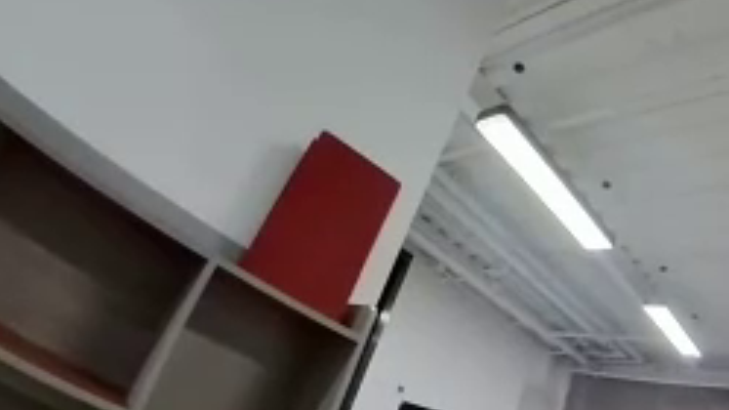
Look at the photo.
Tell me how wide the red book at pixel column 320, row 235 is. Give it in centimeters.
16.1 cm
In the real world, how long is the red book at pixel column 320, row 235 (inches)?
9.9 in
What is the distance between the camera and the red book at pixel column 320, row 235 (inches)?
26.1 in
